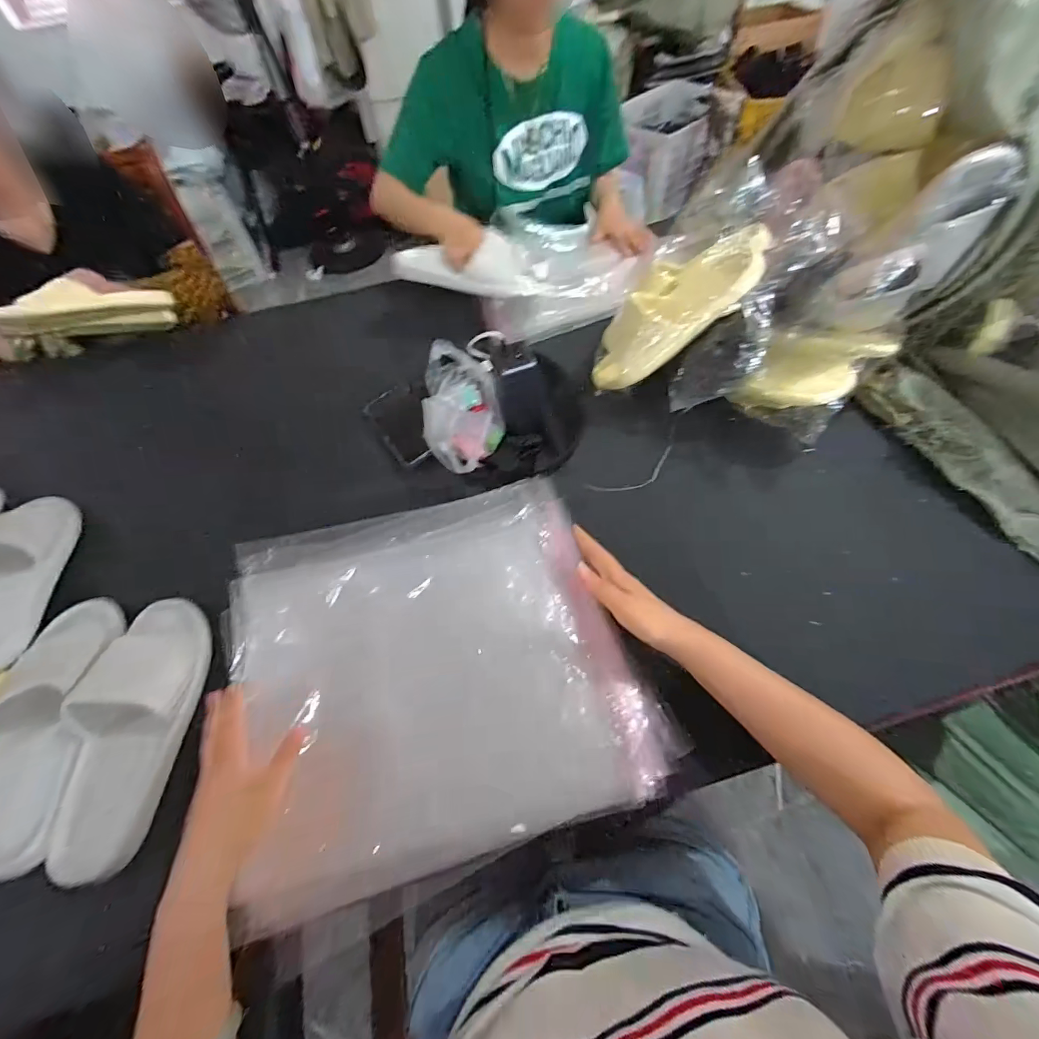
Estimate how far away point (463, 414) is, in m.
0.576
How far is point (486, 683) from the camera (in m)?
0.438
